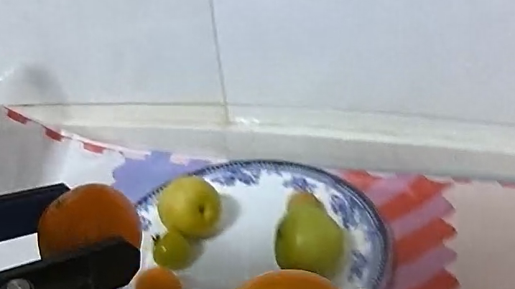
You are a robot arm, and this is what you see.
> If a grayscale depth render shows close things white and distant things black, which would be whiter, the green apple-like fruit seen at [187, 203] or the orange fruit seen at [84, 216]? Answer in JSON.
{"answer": "the orange fruit"}
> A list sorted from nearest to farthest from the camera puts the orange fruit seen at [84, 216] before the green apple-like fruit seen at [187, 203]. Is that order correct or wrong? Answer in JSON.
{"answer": "correct"}
